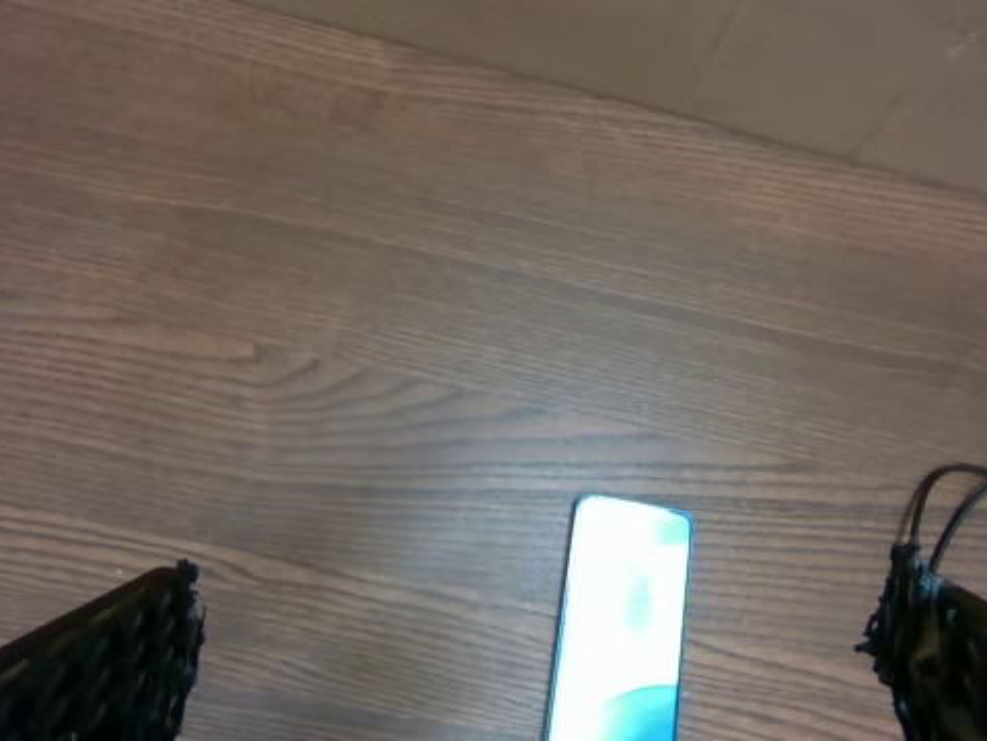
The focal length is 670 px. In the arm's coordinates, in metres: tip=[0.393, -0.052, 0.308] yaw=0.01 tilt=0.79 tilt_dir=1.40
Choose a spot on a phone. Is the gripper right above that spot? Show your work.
Phone: pixel (613, 698)
Spot straight below the gripper: (419, 597)
Gap right in the picture ≈ 0.113 m
Gap up in the picture ≈ -0.056 m
Picture right, in the arm's axes = (cos(yaw), sin(yaw)) = (cos(0.01), sin(0.01)) = (1.000, 0.010)
Picture up, in the arm's axes = (-sin(yaw), cos(yaw)) = (-0.010, 1.000)
Move = gap right · picture right + gap up · picture up = 0.113 · (1.000, 0.010) + (-0.056) · (-0.010, 1.000) = (0.114, -0.055) m
Goal = tip + move = (0.393, -0.052) + (0.114, -0.055) = (0.507, -0.107) m
Length of the move = √(0.114² + (-0.055)²) = 0.127 m
Lined up (within 0.02 m)? 0.127 ≥ 0.02, so no
